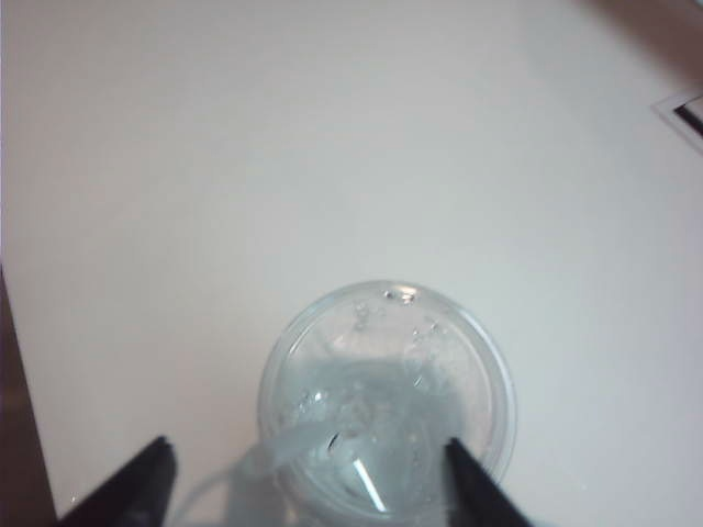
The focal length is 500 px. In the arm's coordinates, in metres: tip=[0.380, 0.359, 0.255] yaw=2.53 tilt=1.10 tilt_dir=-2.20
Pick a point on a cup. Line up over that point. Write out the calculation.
Cup: pixel (386, 402)
Going straight down, the gripper lands at: (318, 501)
Error right in the image ≈ 0.022 m
Error up in the image ≈ 0.031 m
Image right, in the arm's axes = (cos(yaw), sin(yaw)) = (cos(2.53), sin(2.53)) = (-0.819, 0.574)
Image up, in the arm's axes = (-sin(yaw), cos(yaw)) = (-0.574, -0.819)
Move = error right * image right + error up * image up = 0.022 * (-0.819, 0.574) + 0.031 * (-0.574, -0.819) = (-0.036, -0.013) m
Goal = tip + move = (0.380, 0.359) + (-0.036, -0.013) = (0.344, 0.346) m
Distance to move = sqrt((-0.036)^2 + (-0.013)^2) = 0.038 m
Lined up before the move (within 0.02 m)? 0.038 >= 0.02, so no
